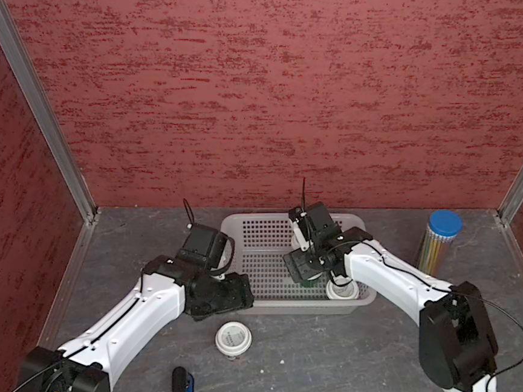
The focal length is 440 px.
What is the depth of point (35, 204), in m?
1.010
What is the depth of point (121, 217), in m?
1.214
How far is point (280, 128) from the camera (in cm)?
105.5
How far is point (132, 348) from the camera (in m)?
0.526
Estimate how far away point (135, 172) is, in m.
1.177
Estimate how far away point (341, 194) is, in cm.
122.9
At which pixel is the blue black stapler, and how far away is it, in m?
(182, 382), 0.865 m
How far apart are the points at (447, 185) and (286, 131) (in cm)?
47.8
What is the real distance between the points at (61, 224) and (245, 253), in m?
0.491
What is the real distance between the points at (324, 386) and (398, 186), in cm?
59.6
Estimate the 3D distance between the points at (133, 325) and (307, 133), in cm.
70.6
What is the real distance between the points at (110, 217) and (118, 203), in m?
0.071
